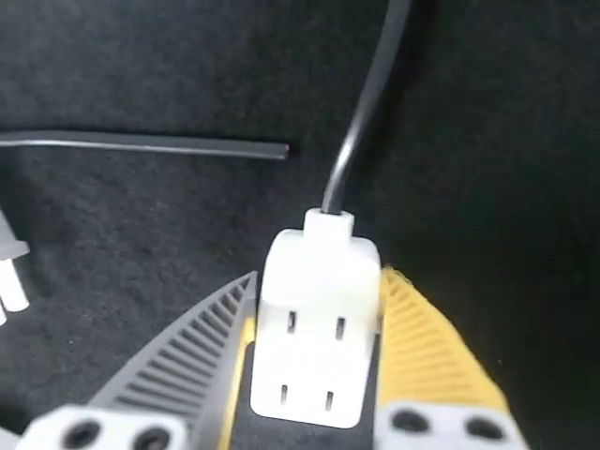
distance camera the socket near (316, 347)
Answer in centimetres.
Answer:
I'd say 11 centimetres.
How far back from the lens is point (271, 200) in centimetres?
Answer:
Roughly 12 centimetres.
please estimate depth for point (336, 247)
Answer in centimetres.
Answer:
Approximately 10 centimetres.
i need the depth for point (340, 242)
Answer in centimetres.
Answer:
It's 10 centimetres away.
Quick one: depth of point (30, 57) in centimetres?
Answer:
12 centimetres or so.
